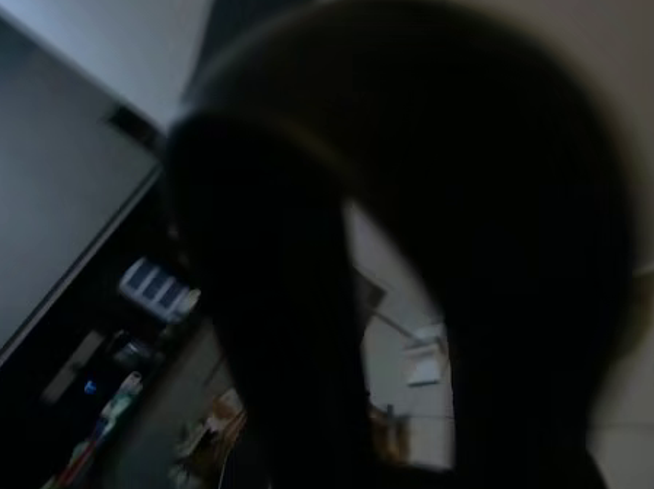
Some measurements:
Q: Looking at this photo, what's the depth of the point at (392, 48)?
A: Approximately 6.2 cm.
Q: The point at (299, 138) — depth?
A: Approximately 5.8 cm.
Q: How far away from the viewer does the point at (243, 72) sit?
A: Approximately 6.3 cm.
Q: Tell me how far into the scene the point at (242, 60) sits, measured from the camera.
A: Approximately 6.7 cm.
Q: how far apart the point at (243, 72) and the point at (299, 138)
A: Approximately 1.2 cm.
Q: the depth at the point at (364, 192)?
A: Approximately 5.6 cm.
